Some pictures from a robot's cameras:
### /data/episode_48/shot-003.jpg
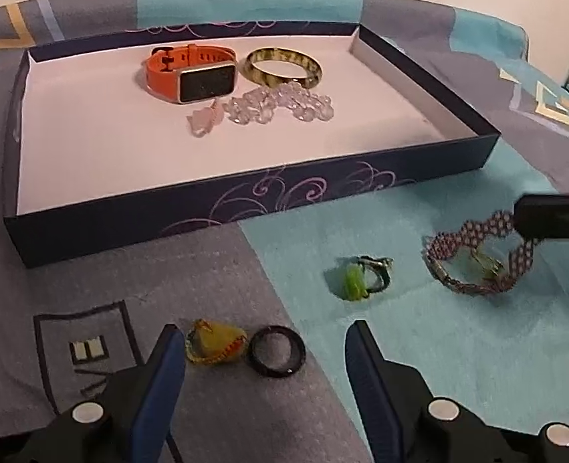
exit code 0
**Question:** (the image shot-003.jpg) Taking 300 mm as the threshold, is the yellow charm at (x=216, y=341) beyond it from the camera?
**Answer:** No

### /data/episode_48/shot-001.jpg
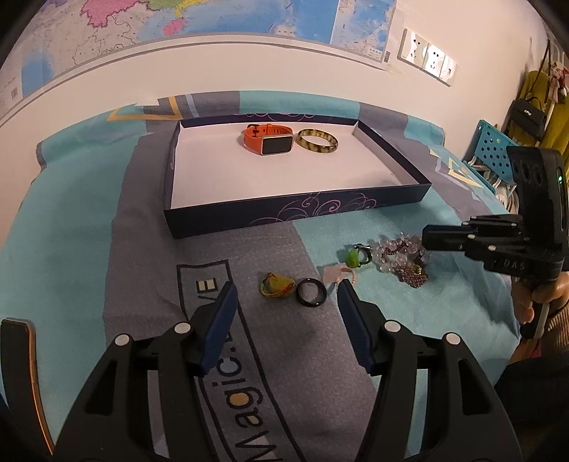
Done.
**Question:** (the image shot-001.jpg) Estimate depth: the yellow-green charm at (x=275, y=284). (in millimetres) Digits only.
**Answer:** 143

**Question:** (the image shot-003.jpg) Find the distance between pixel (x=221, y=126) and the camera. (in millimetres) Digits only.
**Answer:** 247

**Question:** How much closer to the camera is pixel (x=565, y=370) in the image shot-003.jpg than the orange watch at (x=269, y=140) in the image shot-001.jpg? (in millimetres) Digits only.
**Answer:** 75

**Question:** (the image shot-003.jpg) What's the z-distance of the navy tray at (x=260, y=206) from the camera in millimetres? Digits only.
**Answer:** 196

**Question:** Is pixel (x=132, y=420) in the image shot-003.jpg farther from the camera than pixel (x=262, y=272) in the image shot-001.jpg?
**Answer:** No

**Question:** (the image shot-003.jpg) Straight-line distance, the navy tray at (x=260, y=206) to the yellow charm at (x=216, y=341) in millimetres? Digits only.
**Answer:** 74

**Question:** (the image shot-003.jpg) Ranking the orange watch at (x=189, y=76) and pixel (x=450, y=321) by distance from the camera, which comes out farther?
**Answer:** orange watch at (x=189, y=76)

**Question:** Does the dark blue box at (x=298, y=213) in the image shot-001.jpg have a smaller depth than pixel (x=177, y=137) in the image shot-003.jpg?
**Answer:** Yes

